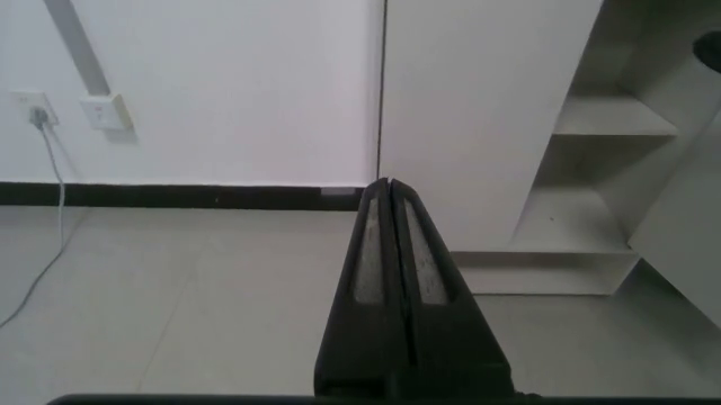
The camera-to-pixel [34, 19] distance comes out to 69.8 cm.
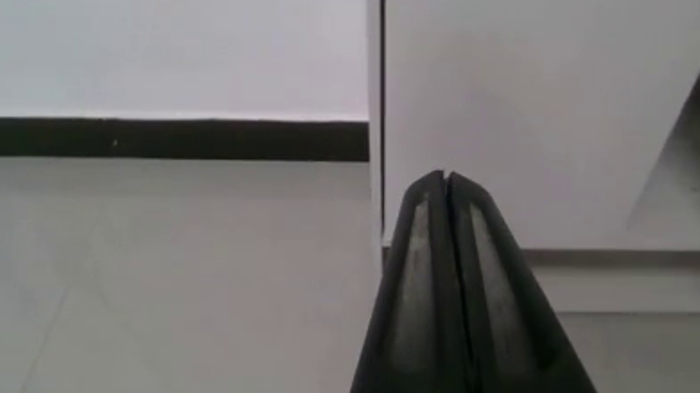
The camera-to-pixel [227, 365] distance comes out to 68.1 cm.
